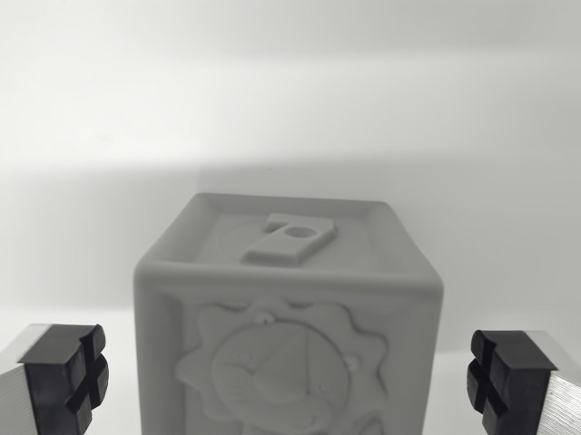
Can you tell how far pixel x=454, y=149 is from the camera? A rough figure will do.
0.12 metres.
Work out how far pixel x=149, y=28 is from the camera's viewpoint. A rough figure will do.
0.12 metres.
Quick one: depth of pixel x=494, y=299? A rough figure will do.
0.14 metres.
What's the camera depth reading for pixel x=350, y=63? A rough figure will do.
0.12 metres.
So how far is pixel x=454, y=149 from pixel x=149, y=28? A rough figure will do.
0.08 metres.
